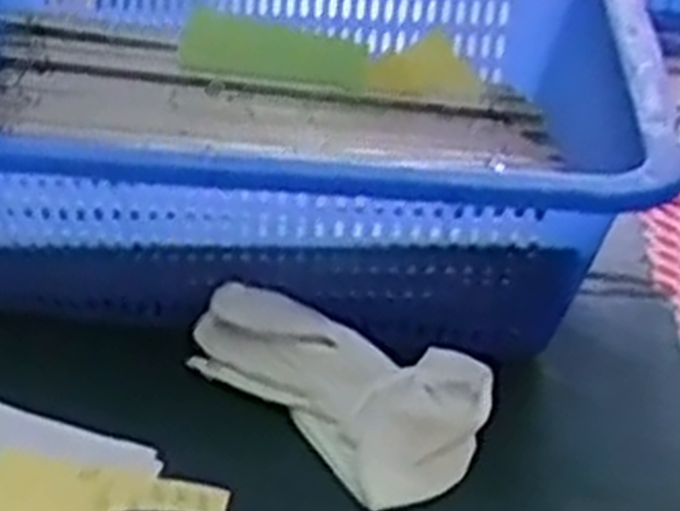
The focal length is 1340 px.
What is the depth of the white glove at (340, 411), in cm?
53.7
